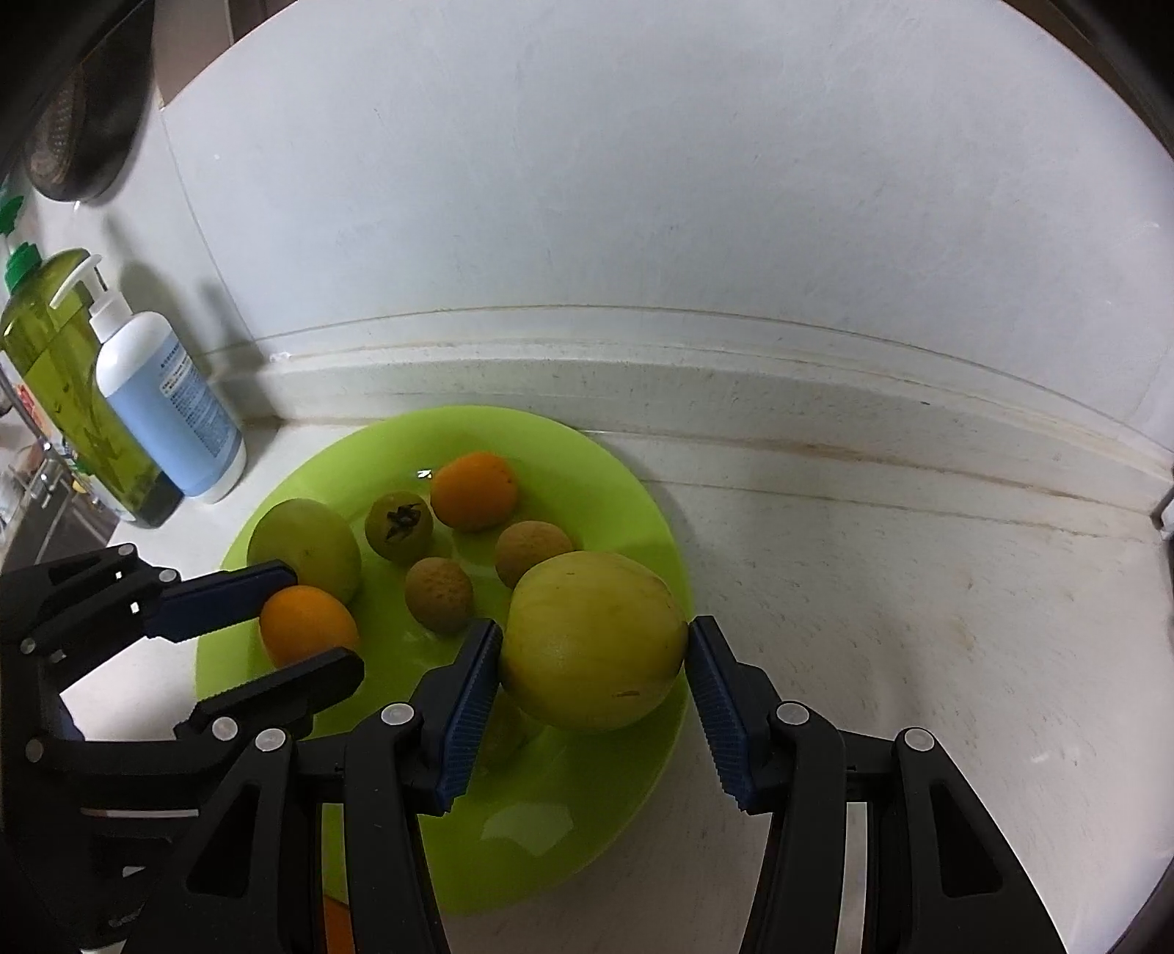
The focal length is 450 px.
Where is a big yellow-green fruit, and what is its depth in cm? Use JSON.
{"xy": [593, 650], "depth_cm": 10.0}
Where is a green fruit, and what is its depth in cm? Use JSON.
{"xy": [397, 528], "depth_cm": 16.7}
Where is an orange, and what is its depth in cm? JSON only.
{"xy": [303, 621], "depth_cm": 11.8}
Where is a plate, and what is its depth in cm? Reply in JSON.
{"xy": [532, 820], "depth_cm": 11.4}
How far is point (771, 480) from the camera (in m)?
0.202
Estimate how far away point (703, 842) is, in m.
0.116
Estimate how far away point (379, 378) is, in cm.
22.2
